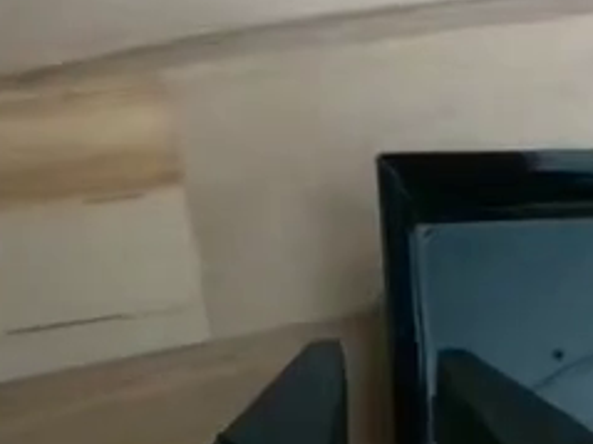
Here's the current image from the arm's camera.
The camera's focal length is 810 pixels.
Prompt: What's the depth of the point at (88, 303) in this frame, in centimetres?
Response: 12.4 centimetres

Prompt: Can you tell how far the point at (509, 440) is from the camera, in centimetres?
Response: 7.6 centimetres

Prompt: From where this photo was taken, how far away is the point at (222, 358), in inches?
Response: 4.9 inches

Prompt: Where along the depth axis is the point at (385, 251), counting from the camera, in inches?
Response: 4.5 inches

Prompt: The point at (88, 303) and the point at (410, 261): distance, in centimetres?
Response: 5.0 centimetres

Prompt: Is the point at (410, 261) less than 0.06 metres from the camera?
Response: no

